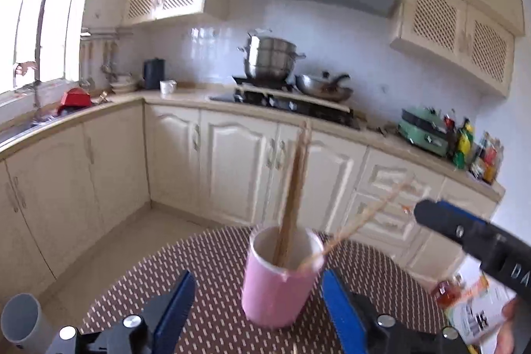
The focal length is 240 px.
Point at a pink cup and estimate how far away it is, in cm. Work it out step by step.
Location: (276, 293)
Edge pixels: (245, 271), (314, 282)
Span in the image = sqrt((314 - 245)^2 + (282 - 271)^2) = 70 px
True span: about 7.8 cm
Distance from the camera = focal length * true span / span in the image = 240 * 7.8 / 70 = 26.7 cm
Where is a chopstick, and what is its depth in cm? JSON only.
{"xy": [295, 351], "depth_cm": 25.0}
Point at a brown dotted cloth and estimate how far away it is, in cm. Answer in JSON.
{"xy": [218, 332], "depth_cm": 28.5}
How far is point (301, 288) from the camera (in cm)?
24.6
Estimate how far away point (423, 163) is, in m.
0.927
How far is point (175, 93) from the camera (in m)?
1.377
